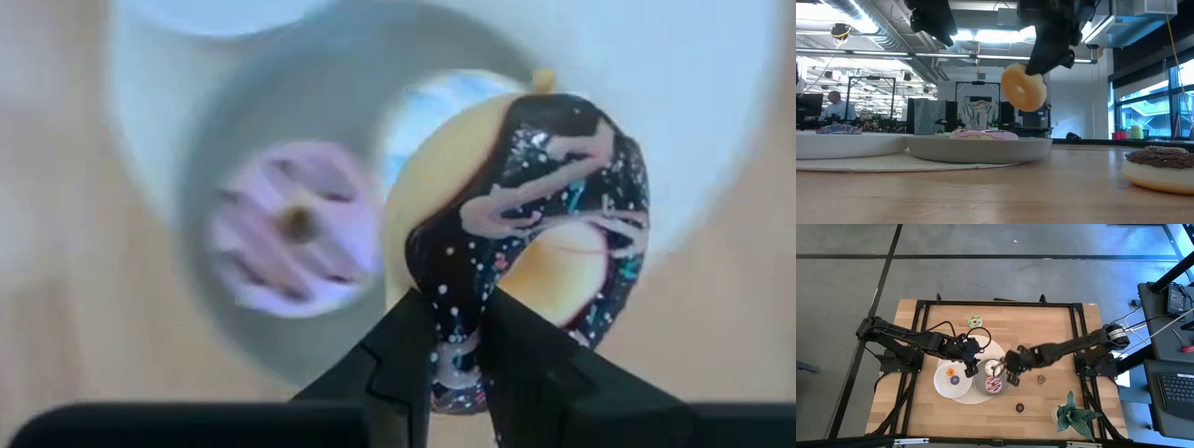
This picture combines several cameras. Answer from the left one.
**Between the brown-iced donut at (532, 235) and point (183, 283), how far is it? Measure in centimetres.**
20.2

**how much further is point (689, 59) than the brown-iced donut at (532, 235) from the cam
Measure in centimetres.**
12.9

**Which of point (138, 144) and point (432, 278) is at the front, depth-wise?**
point (432, 278)

